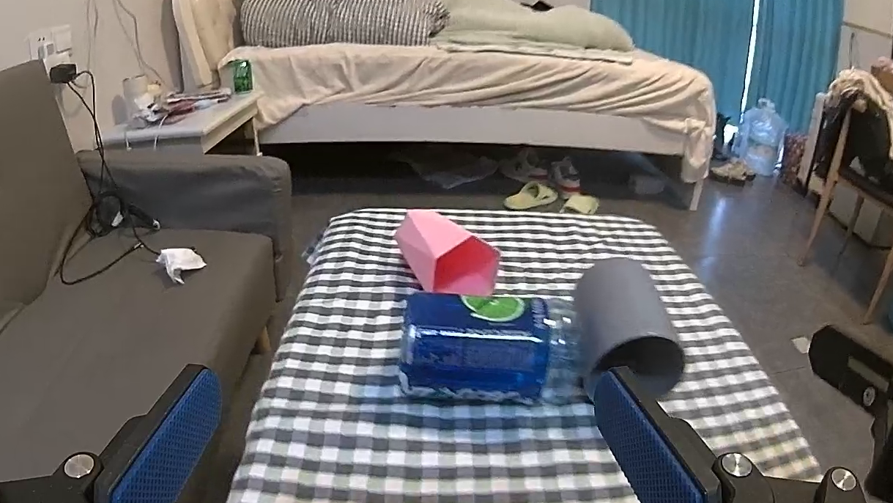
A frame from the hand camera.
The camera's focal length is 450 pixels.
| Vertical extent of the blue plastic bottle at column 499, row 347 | 6.5 centimetres |
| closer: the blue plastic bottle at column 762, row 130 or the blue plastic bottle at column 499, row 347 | the blue plastic bottle at column 499, row 347 |
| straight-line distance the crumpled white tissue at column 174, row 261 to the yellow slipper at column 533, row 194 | 139.7 centimetres |
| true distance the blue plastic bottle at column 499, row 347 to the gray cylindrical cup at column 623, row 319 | 8.5 centimetres |
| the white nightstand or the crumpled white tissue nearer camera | the crumpled white tissue |
